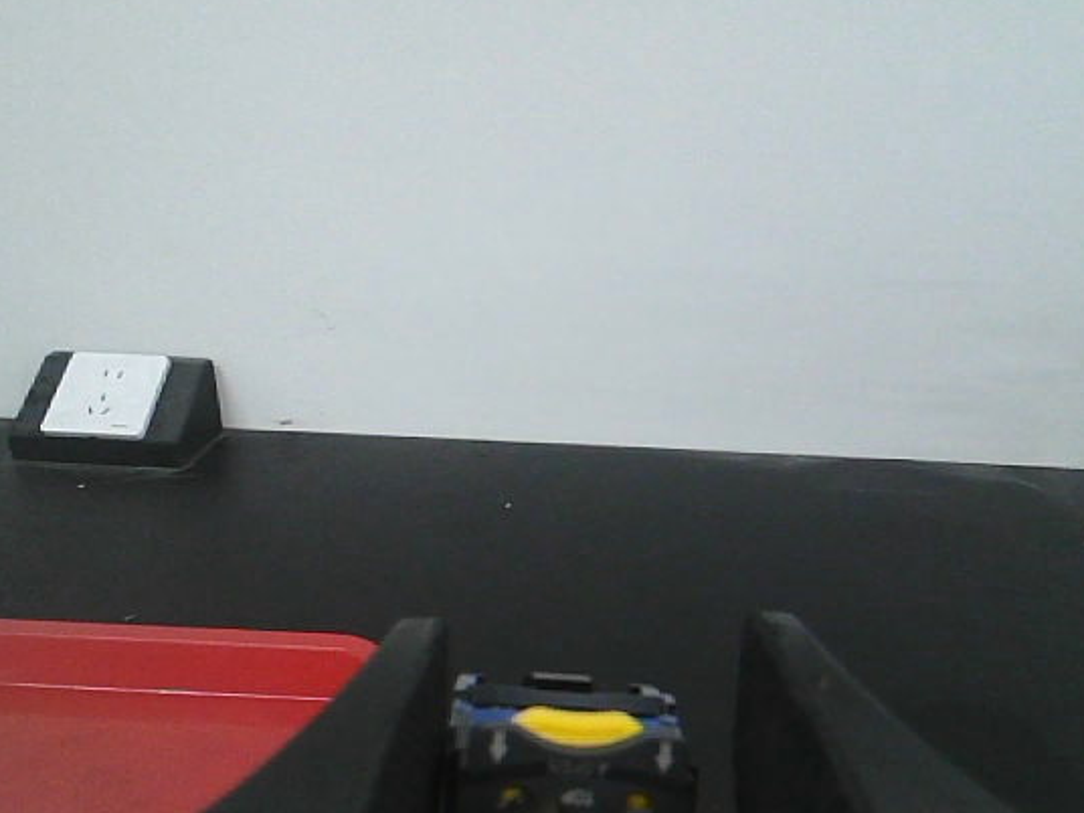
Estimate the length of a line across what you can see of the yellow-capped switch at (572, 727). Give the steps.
Real span ≈ 1.3 cm
Edge pixels: (518, 724), (641, 731)
Apparent span = sqrt((641 - 518)^2 + (731 - 724)^2) = 123 px
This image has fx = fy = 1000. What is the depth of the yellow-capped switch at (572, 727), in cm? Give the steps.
Depth = focal length * real span / apparent span = 1000 * 1.3 / 123 = 10.6 cm
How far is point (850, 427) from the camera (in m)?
0.914
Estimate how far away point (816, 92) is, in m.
0.788
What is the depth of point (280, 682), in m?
0.577
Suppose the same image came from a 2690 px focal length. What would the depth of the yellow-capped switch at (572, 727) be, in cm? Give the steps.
Depth = focal length * real span / apparent span = 2690 * 1.3 / 123 = 28.4 cm
